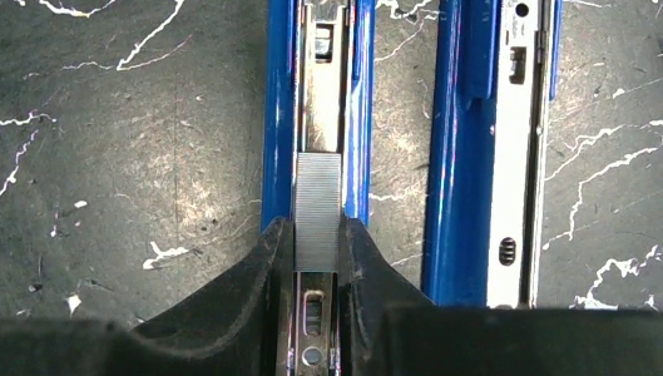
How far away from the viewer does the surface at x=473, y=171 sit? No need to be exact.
~166mm
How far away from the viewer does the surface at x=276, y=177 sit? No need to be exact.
~164mm
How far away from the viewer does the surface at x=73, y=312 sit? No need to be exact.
~188mm
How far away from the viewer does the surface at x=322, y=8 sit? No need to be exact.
~150mm
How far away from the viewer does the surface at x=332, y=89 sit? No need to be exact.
~153mm
